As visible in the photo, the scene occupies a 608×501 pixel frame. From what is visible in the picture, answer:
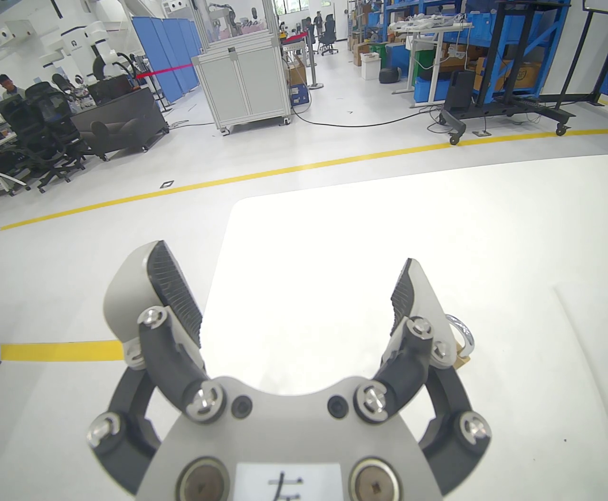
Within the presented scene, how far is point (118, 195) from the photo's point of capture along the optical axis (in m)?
2.22

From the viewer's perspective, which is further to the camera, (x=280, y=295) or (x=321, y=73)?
(x=321, y=73)

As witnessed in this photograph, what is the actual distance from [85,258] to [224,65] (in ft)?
7.66

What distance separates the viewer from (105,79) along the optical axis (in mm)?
2656

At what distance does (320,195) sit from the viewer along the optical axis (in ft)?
1.48

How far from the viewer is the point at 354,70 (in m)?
4.16

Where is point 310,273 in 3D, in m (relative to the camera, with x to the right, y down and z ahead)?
(0.022, 0.032, 0.329)

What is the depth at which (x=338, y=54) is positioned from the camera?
18.689 feet

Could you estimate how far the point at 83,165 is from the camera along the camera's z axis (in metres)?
3.16

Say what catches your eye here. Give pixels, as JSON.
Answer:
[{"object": "padlock", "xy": [463, 341]}]

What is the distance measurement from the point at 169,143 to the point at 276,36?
1912 mm

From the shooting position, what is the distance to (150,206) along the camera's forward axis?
1.94 m

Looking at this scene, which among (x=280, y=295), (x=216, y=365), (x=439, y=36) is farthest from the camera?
(x=439, y=36)

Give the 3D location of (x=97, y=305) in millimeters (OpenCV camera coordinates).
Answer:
(-1153, 318, 1265)

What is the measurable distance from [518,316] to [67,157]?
478.2 cm

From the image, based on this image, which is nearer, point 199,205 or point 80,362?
point 80,362

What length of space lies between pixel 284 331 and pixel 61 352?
1.50m

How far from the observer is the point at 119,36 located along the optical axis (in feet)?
15.22
